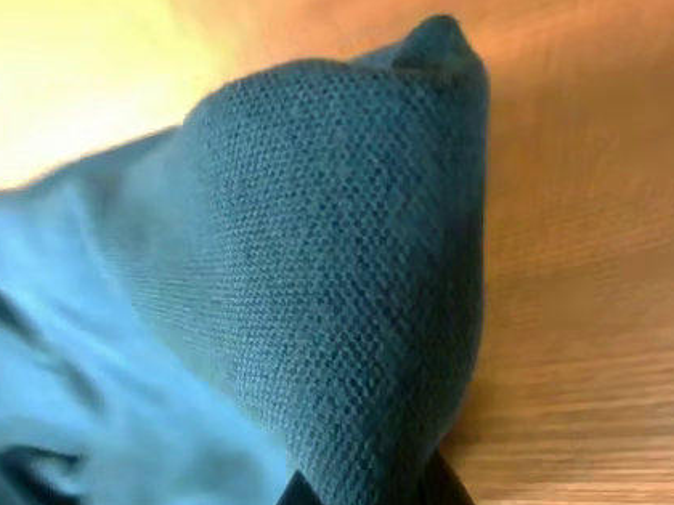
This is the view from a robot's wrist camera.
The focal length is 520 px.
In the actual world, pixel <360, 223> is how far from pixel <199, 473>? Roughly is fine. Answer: ~22 cm
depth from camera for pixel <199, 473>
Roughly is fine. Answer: ~26 cm
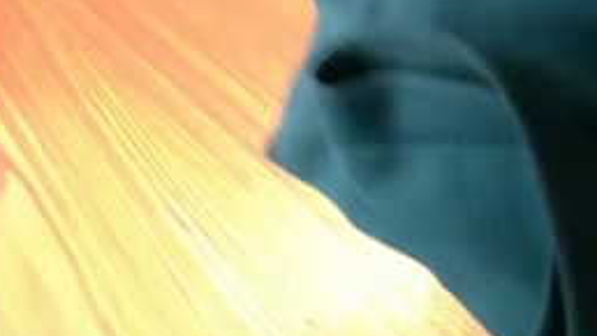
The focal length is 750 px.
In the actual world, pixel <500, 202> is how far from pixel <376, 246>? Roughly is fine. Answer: ~7 cm
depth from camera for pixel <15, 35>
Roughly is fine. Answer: ~47 cm
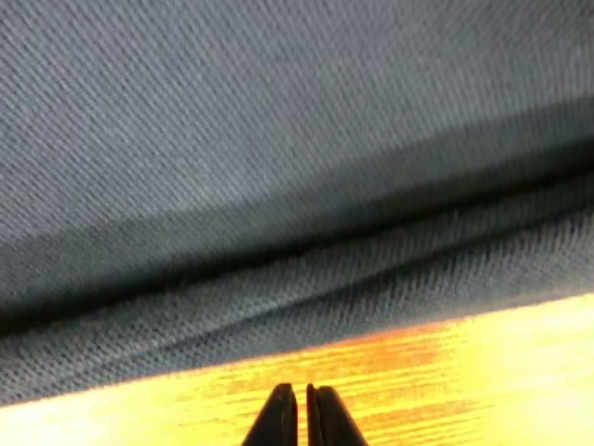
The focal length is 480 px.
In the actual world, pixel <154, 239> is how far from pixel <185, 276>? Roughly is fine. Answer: ~1 cm
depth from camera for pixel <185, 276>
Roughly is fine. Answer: ~10 cm
